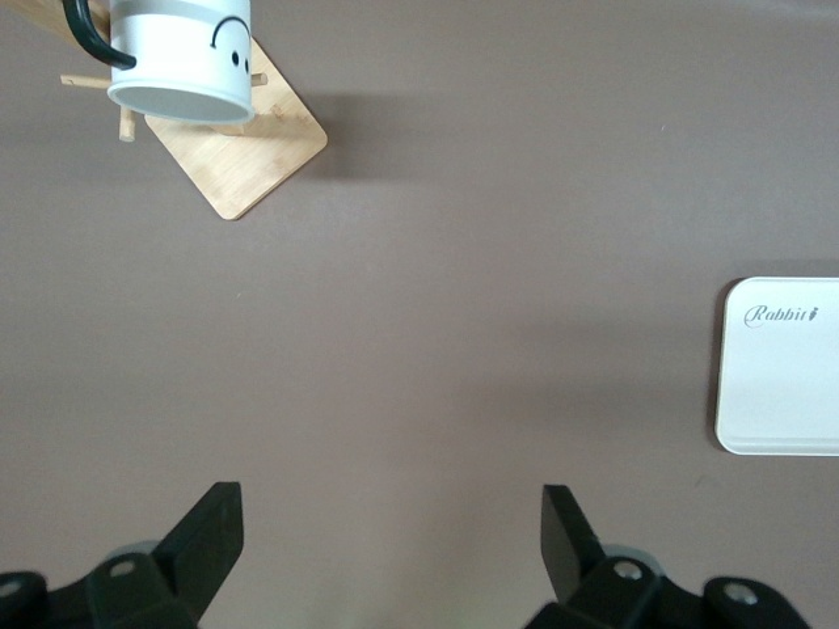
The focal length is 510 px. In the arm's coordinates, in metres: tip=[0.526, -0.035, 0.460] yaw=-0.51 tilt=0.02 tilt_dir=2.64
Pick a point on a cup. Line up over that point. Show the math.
Cup: pixel (176, 55)
Where the gripper would land: (425, 337)
Error right in the picture: about -0.144 m
Error up in the picture: about 0.216 m
Picture right, in the arm's axes = (cos(yaw), sin(yaw)) = (cos(-0.51), sin(-0.51)) = (0.873, -0.488)
Picture up, in the arm's axes = (-sin(yaw), cos(yaw)) = (0.488, 0.873)
Move = error right * picture right + error up * picture up = -0.144 * (0.873, -0.488) + 0.216 * (0.488, 0.873) = (-0.020, 0.259) m
New position = tip + move = (0.526, -0.035) + (-0.020, 0.259) = (0.506, 0.224) m
Distance to move = sqrt((-0.020)^2 + 0.259^2) = 0.260 m
Lined up already (within 0.02 m)? 0.260 >= 0.02, so no
